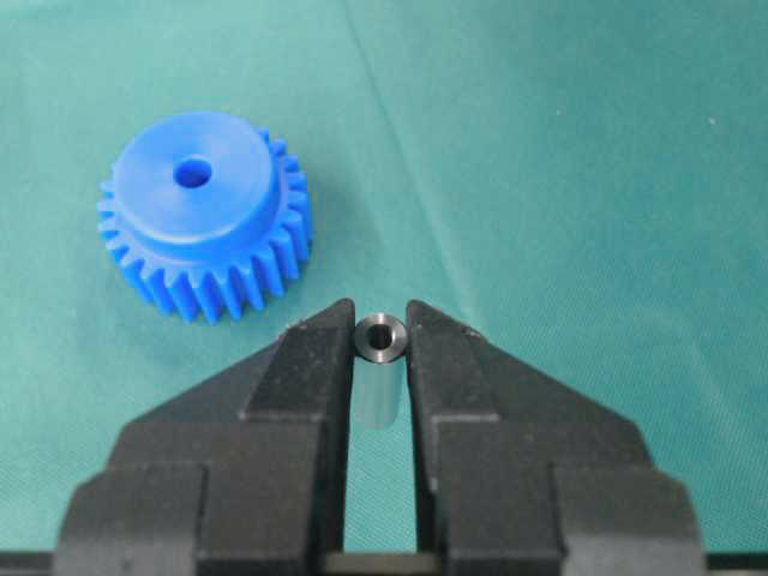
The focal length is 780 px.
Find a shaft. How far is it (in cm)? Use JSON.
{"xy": [381, 340], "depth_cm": 14.5}
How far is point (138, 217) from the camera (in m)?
0.272
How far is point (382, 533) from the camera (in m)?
0.263
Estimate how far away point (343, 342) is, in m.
0.130
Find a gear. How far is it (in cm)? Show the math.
Pixel: (204, 216)
Edge pixels: (100, 231), (309, 202)
Size in the image = √((309 - 100)² + (231 - 202)²) = 211 px
True size ≈ 7.8 cm
Distance from the camera = focal length × true size / size in the image = 780 × 7.8 / 211 = 28.8 cm
